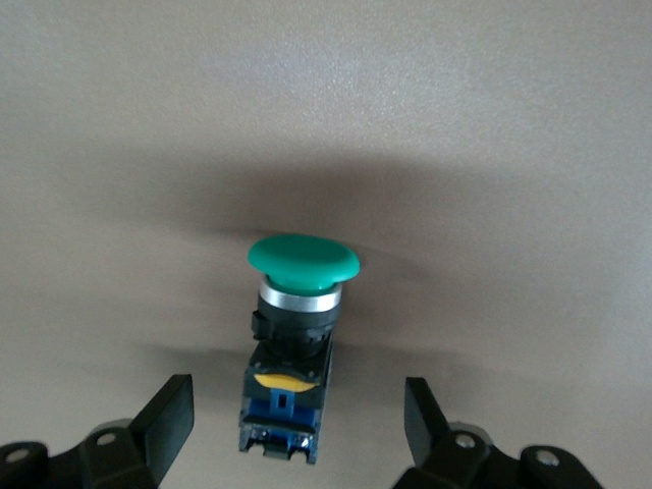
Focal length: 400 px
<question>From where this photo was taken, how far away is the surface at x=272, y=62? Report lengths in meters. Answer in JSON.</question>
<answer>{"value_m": 0.139}</answer>
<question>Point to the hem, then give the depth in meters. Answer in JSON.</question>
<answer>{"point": null, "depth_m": null}</answer>
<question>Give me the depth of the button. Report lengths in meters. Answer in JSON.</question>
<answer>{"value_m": 0.134}</answer>
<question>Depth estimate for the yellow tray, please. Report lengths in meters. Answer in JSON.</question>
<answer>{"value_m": null}</answer>
